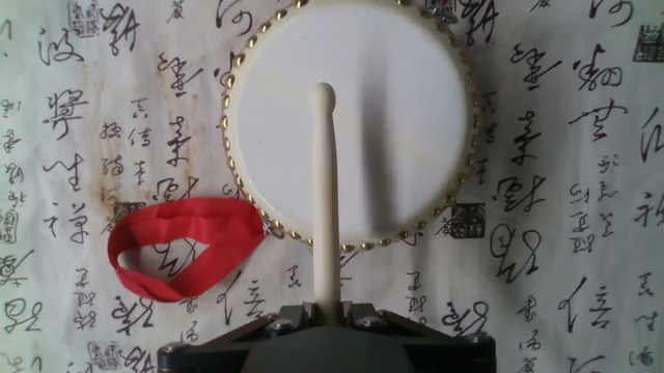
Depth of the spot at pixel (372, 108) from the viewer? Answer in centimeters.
Relative to the camera, the spot at pixel (372, 108) sits at a depth of 28.4 cm.
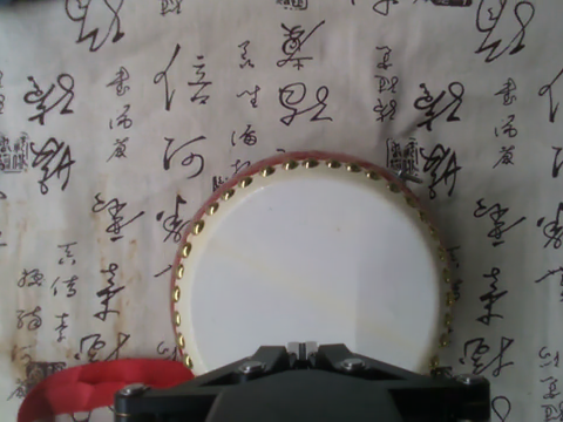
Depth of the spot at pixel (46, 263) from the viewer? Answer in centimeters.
Relative to the camera, the spot at pixel (46, 263) sits at a depth of 42.4 cm.
